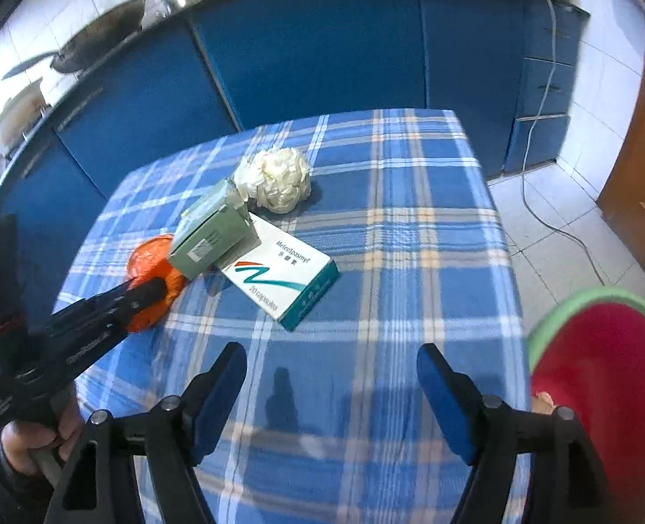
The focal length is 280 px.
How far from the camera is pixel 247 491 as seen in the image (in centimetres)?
11.1

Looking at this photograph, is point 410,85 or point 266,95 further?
point 410,85

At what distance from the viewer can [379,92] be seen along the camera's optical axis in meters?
0.552

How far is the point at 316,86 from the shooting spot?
1.666ft

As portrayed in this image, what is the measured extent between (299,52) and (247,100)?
147 millimetres

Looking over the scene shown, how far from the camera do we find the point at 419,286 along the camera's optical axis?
160 millimetres

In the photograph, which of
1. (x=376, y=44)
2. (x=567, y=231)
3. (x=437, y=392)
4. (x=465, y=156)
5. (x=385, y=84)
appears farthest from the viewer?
(x=567, y=231)

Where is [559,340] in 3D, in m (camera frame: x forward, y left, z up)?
(0.133, -0.166, -0.053)

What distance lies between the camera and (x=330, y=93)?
1.736 feet

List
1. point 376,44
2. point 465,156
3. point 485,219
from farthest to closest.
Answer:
point 376,44 → point 465,156 → point 485,219

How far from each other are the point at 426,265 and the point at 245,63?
521 millimetres

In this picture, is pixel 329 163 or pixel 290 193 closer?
pixel 290 193

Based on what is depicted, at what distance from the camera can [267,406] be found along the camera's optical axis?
141 mm

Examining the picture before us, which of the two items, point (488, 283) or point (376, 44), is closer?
point (488, 283)

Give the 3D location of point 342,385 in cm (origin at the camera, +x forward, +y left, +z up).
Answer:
(13.8, -1.0, -6.6)

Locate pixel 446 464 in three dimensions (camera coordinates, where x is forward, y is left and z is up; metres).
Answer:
(0.099, -0.061, -0.100)

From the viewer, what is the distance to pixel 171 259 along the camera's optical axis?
0.162 meters

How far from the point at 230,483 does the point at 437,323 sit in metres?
0.156

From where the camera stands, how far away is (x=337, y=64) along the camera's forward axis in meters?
0.476

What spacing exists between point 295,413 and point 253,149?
289mm

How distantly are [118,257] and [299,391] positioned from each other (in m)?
0.282

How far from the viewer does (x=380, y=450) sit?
11.3cm

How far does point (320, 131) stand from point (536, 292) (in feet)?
2.530
